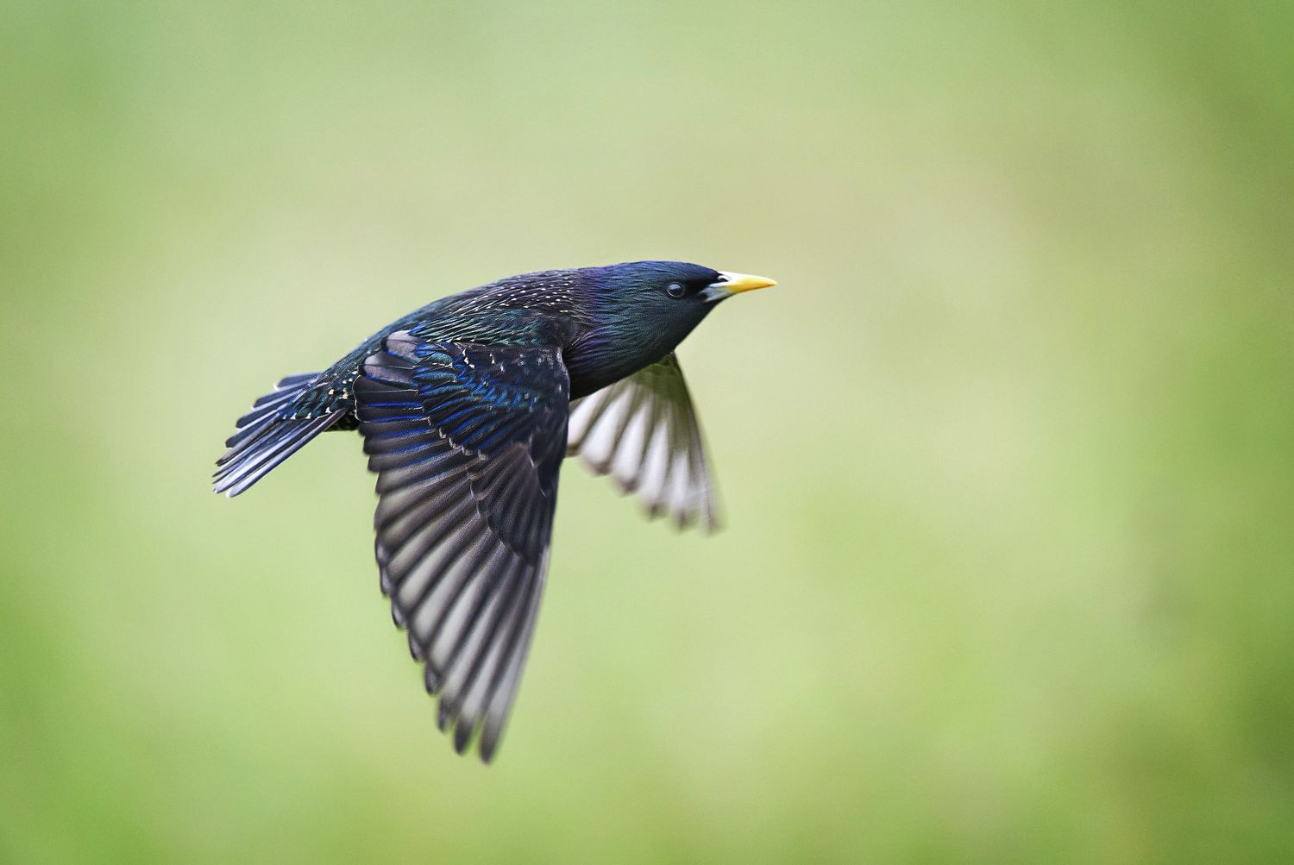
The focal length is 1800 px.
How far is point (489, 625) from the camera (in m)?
0.543
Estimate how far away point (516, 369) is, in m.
0.628
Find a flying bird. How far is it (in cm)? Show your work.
Location: (502, 448)
Endpoints: (382, 587), (677, 261)
Size in pixels = √((677 − 382)² + (587 − 261)²) = 440 px
Real size ≈ 15.3 cm
Distance = focal length × real size / size in pixels = 1800 × 15.3 / 440 = 62.6 cm
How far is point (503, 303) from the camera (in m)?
0.665
